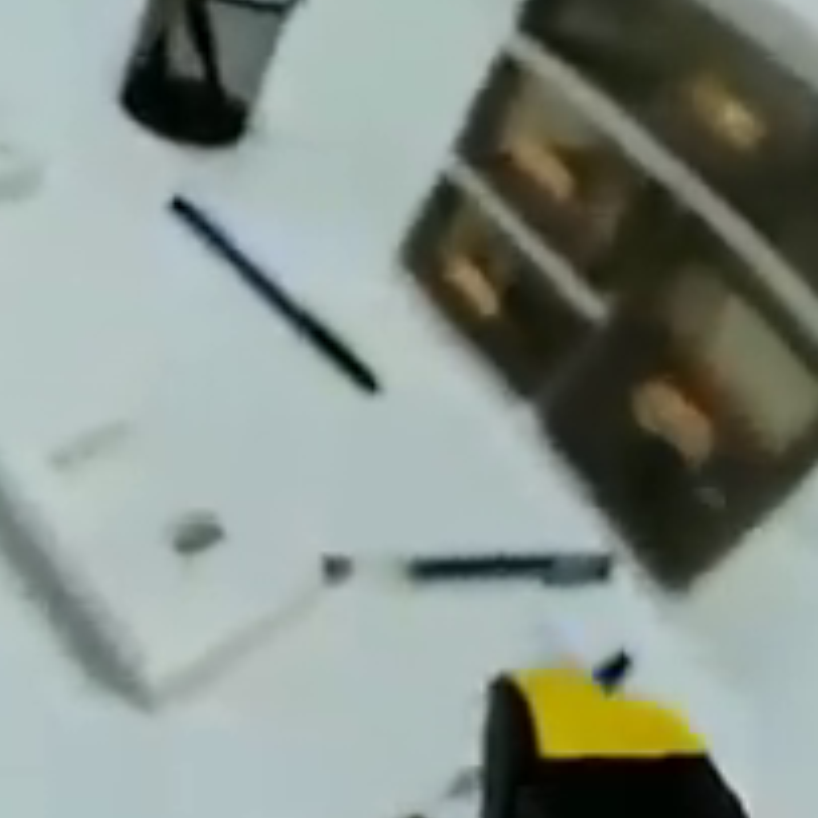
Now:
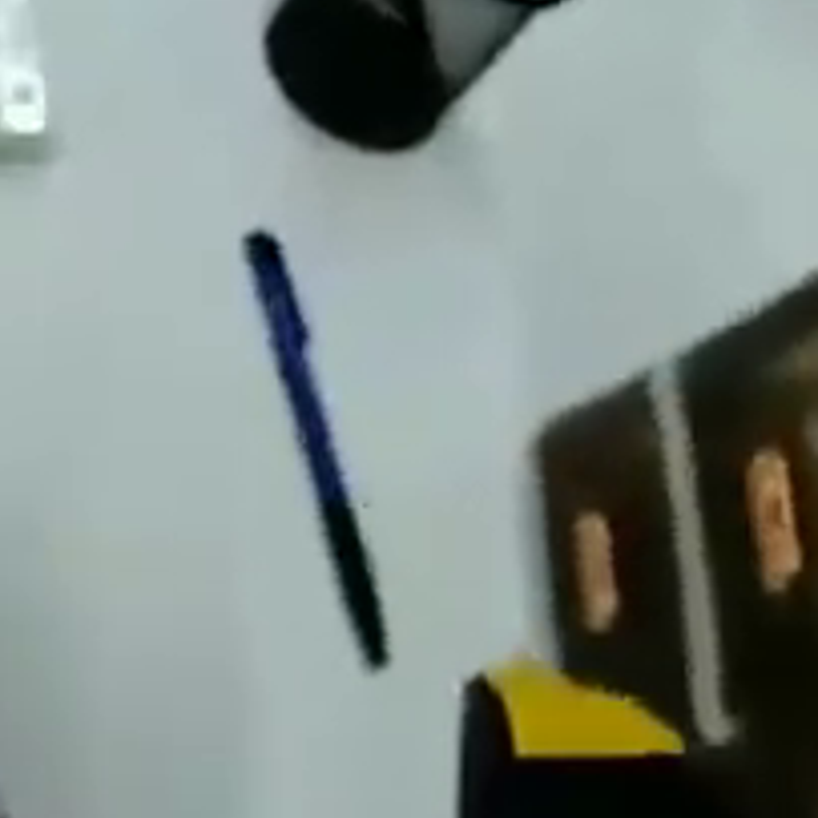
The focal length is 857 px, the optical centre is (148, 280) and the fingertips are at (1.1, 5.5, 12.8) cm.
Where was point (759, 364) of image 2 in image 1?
[501, 124]
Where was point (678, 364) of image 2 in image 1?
[456, 152]
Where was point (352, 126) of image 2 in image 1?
[197, 135]
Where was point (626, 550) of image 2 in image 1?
[489, 268]
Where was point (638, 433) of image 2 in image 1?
[459, 206]
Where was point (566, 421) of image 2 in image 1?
[411, 234]
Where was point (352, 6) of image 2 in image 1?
[169, 72]
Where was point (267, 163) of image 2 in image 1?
[158, 164]
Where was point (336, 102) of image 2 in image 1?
[180, 124]
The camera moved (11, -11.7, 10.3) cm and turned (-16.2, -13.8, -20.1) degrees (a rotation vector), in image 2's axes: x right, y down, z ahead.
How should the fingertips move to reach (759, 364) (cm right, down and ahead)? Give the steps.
In image 1: (501, 124)
Lens distortion: too large to triangulate
Depth by eye ≈ 18.3 cm
Right of the camera ≈ 16.1 cm
Down from the camera ≈ 2.2 cm
Offset = (right, down, depth) - fingertips = (16.1, 2.2, 18.3) - (1.1, 5.5, 12.8) = (15.0, -3.3, 5.5) cm
Between the fingers? no
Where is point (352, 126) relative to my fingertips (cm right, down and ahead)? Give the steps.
In image 1: (197, 135)
Lens distortion: small
Corrected for the turn = (197, 135) rotated by (16.2, 13.8, 20.1) degrees = (525, -75)
Disparity in y = -75 - 126 = -201 px
Pixels from centre = -75 - 280 = -355 px
Depth = (focal length × move down - pixels from centre × move ahead) / disparity = (857 × (-11.7) - (-355) × 10.3) / (-201) = (-10026.9 - (-3656.5)) / (-201) = -6370.4 / (-201) = 31.7 cm
Right of the camera ≈ 7.7 cm
Down from the camera ≈ -5.8 cm
Offset = (right, down, depth) - fingertips = (7.7, -5.8, 31.7) - (1.1, 5.5, 12.8) = (6.6, -11.3, 18.9) cm
Between the fingers? no
